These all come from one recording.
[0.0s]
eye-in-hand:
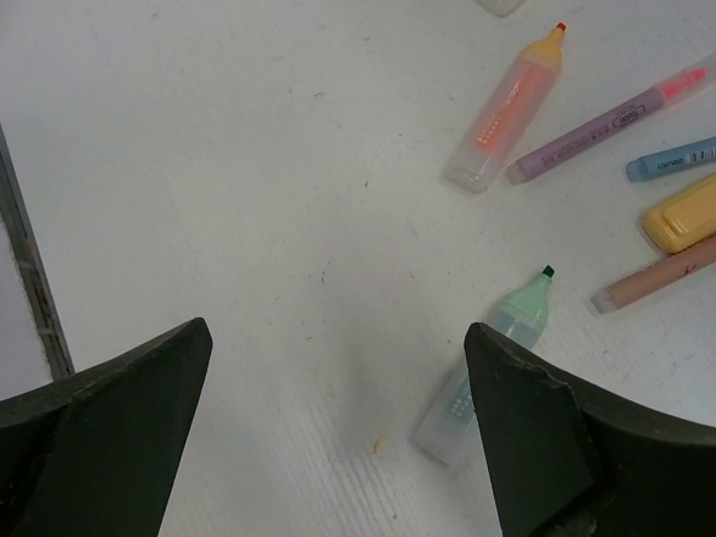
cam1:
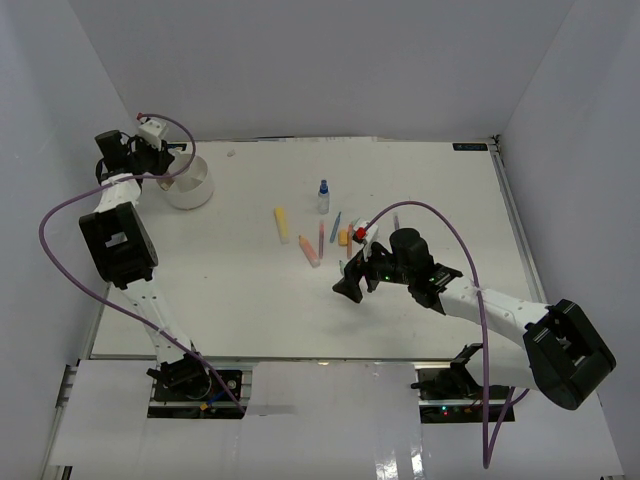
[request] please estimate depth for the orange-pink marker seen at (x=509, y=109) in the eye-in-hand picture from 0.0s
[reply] Around 24.6 cm.
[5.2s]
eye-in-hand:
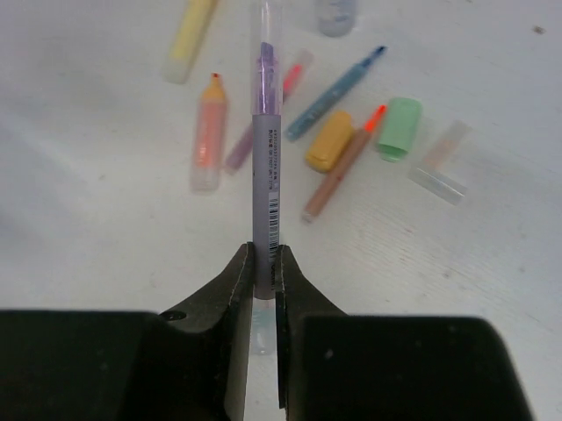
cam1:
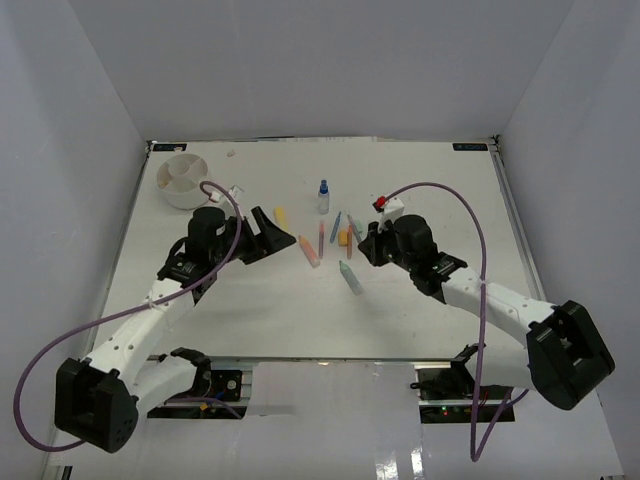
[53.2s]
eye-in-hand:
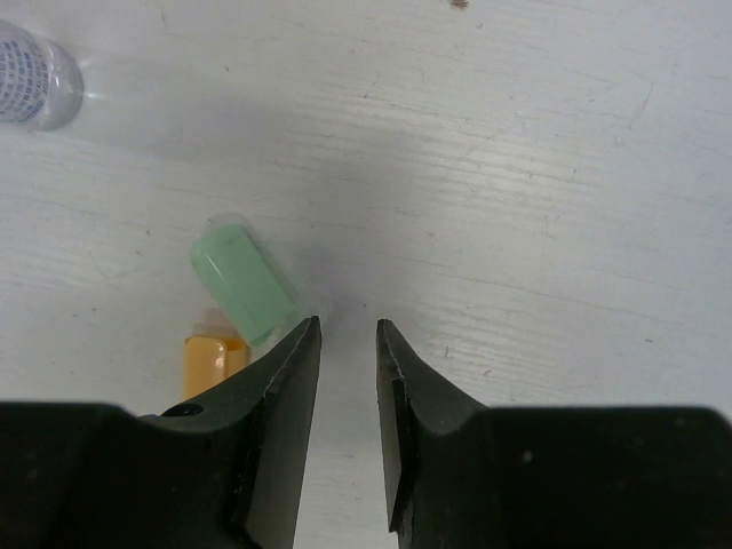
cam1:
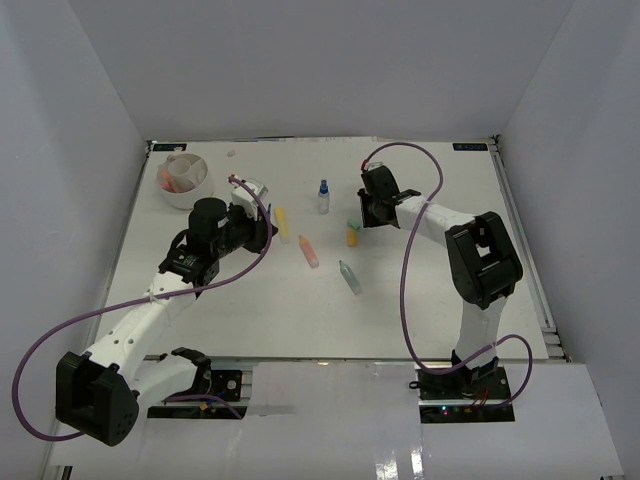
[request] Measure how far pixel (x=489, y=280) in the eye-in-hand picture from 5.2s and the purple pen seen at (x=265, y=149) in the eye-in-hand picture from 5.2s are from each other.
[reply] Around 19.1 cm.
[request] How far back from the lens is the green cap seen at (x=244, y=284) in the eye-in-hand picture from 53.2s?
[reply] Around 16.2 cm.
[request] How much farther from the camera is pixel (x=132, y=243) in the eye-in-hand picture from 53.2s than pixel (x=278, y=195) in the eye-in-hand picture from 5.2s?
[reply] 3.5 cm.
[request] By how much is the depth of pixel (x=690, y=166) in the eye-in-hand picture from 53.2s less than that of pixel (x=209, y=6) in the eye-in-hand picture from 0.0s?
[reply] 15.7 cm.
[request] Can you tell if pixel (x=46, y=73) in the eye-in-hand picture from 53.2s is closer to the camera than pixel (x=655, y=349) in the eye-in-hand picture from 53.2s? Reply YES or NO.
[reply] YES.
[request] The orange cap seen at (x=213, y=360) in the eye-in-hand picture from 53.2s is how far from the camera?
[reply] Around 16.7 cm.
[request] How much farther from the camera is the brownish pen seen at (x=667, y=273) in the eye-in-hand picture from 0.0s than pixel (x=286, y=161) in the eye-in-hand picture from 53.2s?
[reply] 4.8 cm.
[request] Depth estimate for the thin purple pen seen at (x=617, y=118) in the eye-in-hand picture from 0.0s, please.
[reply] Around 23.7 cm.
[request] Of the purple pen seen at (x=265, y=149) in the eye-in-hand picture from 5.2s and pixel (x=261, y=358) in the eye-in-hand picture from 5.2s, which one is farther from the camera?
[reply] Pixel (x=261, y=358) in the eye-in-hand picture from 5.2s.
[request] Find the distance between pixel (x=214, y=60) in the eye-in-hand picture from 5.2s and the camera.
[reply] Around 31.0 cm.
